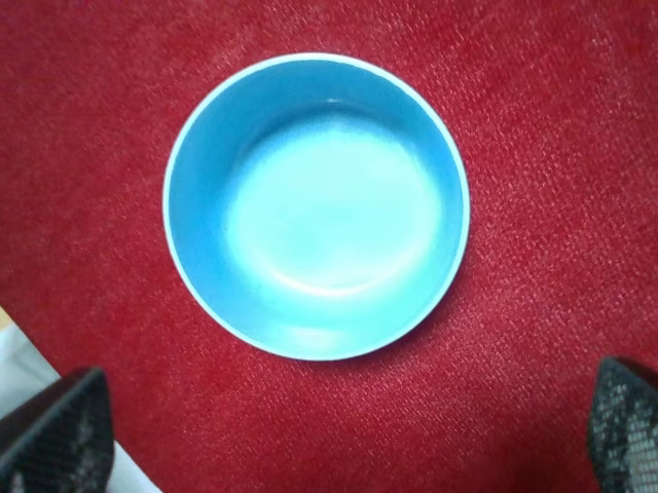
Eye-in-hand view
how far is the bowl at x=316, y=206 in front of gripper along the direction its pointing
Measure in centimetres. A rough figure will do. ~17 cm
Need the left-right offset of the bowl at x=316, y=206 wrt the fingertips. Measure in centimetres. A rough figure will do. left by 1 cm
